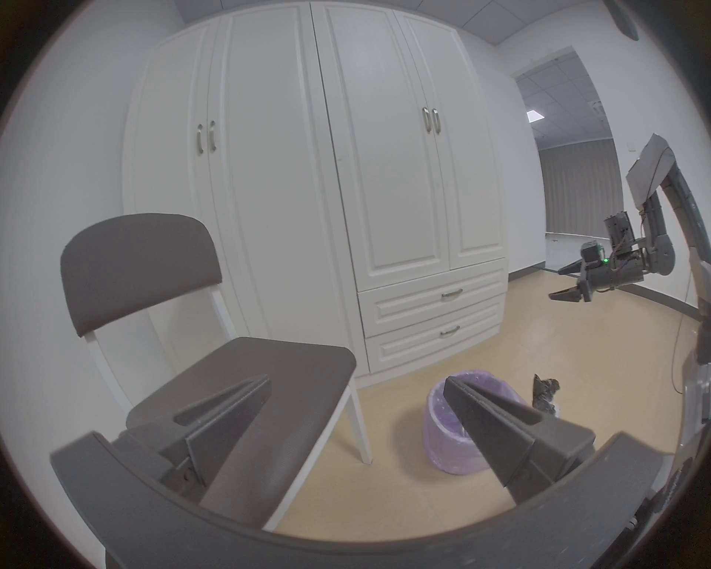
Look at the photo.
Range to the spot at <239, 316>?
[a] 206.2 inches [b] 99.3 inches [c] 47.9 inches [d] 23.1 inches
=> d
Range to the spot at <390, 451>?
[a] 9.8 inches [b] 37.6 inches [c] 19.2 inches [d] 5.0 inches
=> c
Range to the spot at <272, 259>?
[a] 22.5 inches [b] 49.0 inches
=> a
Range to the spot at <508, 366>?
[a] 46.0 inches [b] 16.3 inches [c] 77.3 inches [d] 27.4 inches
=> d
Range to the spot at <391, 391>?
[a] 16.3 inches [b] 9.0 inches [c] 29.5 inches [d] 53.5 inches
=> c
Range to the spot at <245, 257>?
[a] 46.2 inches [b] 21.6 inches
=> b
